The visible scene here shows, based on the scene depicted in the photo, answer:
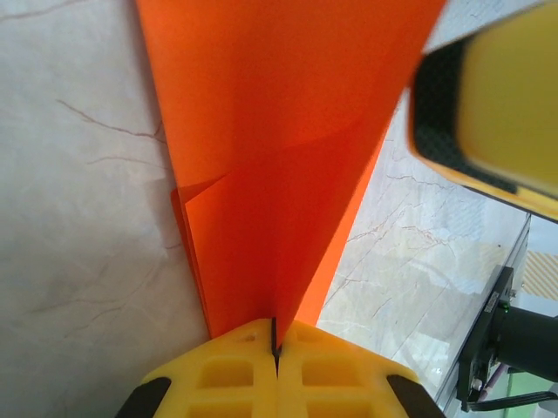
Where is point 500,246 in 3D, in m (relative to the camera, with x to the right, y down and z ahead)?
(0.265, 0.043, 0.396)

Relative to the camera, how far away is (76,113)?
5.4 cm

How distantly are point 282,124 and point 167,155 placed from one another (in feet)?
0.079

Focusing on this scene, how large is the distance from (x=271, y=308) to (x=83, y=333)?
0.043m

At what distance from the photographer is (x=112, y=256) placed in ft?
0.201

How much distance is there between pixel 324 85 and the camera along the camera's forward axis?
6.7 centimetres

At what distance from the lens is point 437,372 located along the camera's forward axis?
0.254m

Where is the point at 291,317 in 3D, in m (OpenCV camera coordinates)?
(0.004, 0.025, 0.080)

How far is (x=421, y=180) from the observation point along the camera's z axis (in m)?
0.171

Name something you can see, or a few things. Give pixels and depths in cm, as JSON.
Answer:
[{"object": "orange paper", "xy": [279, 157], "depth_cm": 7.4}]

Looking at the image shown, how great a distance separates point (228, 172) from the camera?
72 mm

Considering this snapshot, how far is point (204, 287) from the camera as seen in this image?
0.076 m

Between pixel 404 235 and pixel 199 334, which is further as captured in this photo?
pixel 404 235

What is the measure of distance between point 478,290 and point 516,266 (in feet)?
0.893

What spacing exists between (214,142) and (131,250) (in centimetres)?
2.6

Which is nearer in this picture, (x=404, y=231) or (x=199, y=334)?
(x=199, y=334)

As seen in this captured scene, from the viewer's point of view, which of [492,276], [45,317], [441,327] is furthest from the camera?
[492,276]

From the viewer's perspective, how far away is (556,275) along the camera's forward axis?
1.958 ft
